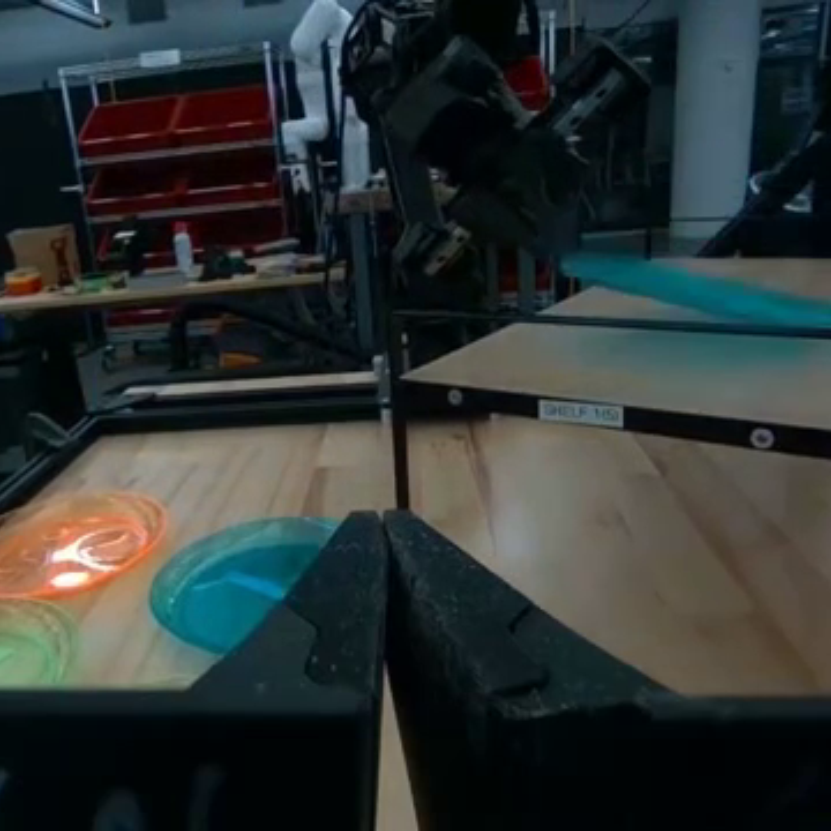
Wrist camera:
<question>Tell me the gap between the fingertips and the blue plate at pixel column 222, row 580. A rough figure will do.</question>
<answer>39 centimeters</answer>
